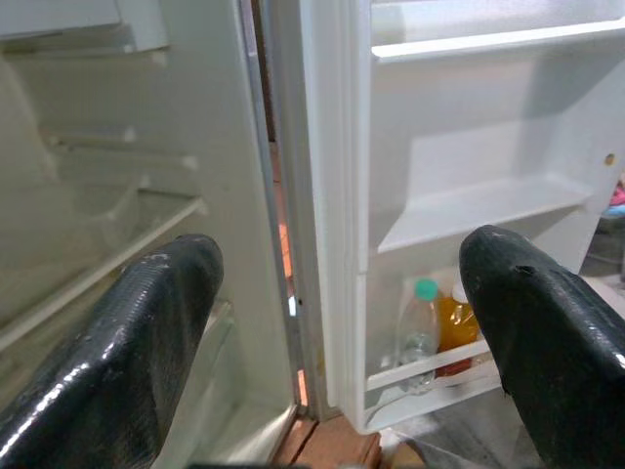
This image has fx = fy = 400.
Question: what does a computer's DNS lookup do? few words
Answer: turns domain names into IP addresses

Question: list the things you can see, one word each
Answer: fridge, door, shelves, bottles, gripper, floor

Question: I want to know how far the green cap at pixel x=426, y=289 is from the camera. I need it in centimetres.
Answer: About 54.5cm.

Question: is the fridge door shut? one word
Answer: No

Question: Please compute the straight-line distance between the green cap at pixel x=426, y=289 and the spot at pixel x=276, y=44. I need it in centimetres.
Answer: About 36.1cm.

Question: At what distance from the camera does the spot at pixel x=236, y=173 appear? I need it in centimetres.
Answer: About 45.4cm.

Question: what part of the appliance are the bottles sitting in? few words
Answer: bottom shelf of the fridge door

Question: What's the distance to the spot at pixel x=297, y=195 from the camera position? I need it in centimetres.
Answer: About 44.7cm.

